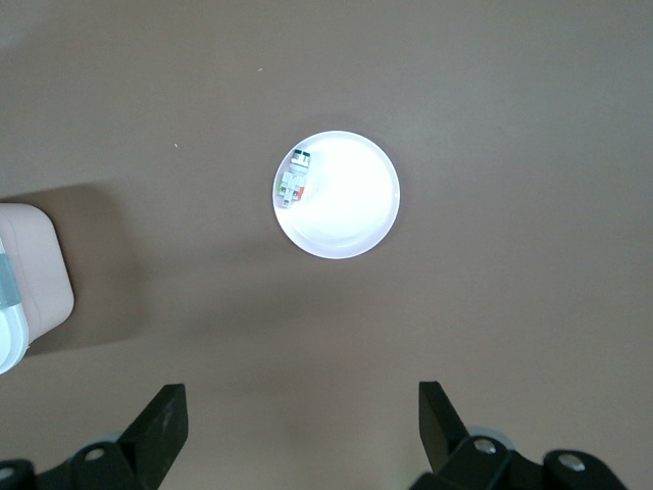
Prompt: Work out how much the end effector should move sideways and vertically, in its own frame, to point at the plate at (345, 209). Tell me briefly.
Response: Shift 4 cm to the right and 6 cm up.

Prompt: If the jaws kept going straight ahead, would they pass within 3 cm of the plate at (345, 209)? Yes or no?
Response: no

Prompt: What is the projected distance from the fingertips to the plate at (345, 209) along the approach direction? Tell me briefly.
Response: 44 cm in the pointing direction.

